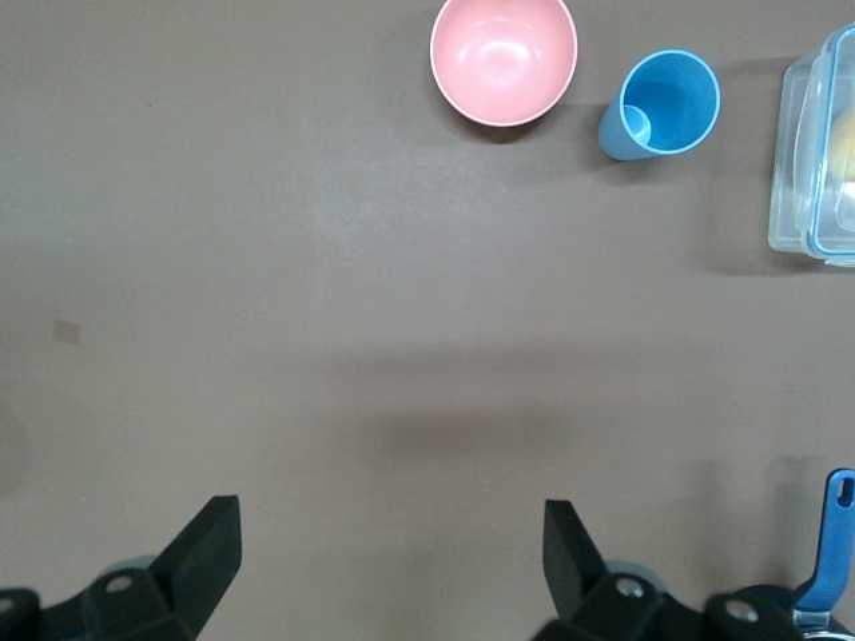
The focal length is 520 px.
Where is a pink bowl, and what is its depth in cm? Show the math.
Position in the image: (504, 56)
Endpoints: (430, 64), (575, 64)
Span in pixels = 575 - 430 = 145 px
Physical span ~ 13.4 cm
Distance from the camera = focal length * physical span / span in pixels = 520 * 13.4 / 145 = 48.1 cm
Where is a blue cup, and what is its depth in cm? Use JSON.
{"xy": [664, 106], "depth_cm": 49.3}
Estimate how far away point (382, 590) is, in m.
0.60
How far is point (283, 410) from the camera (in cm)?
57.1
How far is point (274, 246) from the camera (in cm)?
54.9
